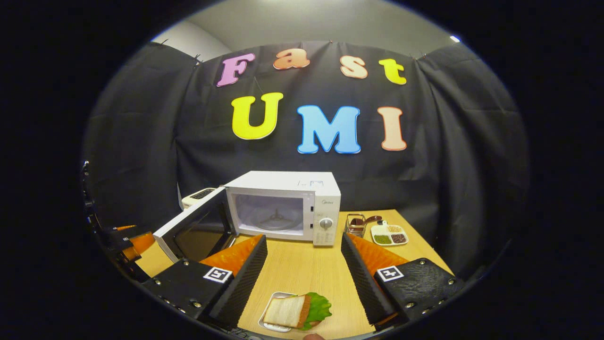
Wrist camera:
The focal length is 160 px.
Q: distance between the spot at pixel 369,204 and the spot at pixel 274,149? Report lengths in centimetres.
65.4 cm.
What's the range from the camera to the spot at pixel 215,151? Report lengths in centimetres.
81.4 cm.
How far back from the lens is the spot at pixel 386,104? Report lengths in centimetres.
73.9 cm.
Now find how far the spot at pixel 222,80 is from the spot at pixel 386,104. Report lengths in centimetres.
108.8 cm.
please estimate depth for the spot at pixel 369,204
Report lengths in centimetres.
82.3 cm.
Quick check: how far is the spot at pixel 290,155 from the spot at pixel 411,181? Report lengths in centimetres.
76.7 cm.
